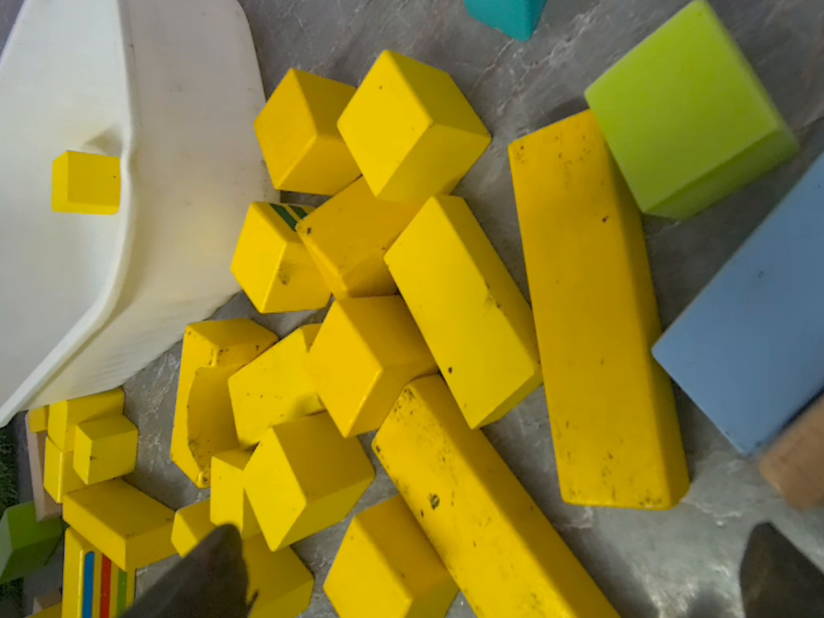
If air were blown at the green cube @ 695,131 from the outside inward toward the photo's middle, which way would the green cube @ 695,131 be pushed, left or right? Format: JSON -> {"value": "left"}
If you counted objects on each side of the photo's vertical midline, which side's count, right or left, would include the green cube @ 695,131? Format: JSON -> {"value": "right"}
